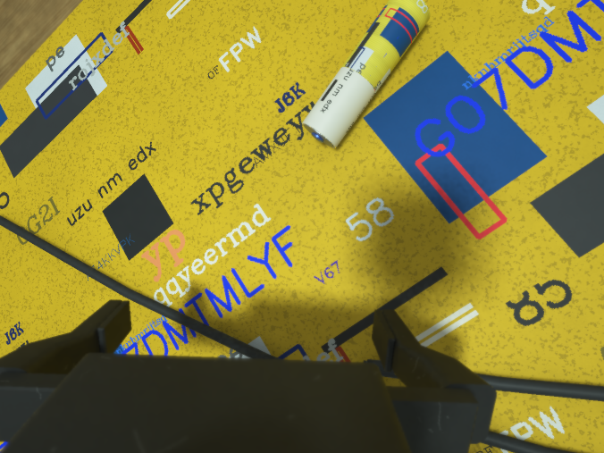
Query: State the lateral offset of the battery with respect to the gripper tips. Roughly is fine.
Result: Right by 4 centimetres.
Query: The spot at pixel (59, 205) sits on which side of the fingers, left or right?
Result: Left.
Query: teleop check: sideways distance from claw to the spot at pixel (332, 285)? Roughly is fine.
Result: Right by 3 centimetres.
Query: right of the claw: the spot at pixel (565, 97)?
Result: Yep.
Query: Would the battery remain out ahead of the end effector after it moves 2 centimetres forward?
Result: Yep.
